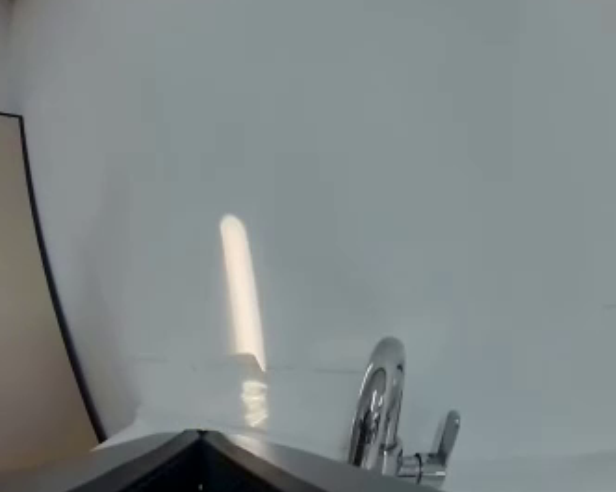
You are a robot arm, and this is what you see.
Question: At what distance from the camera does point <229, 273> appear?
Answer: 43.7 cm

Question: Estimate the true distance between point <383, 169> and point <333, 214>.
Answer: 8.6 cm

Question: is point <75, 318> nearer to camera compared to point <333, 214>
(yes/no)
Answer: no

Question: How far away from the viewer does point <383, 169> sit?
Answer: 37.8 cm

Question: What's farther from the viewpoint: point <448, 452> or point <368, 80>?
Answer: point <368, 80>

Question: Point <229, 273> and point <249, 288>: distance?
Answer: 4.3 cm

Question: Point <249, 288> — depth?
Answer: 42.8 cm

